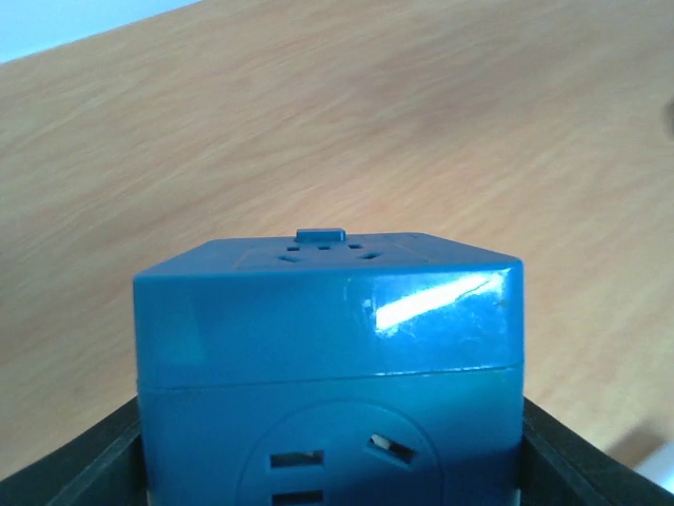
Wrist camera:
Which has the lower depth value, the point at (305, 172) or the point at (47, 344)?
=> the point at (47, 344)
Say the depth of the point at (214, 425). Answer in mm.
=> 61 mm
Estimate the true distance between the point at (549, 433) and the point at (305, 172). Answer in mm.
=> 277 mm
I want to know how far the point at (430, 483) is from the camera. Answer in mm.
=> 65 mm
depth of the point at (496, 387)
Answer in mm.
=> 64 mm
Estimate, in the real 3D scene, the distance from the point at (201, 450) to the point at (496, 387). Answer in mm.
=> 46 mm
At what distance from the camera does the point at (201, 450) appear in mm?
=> 61 mm
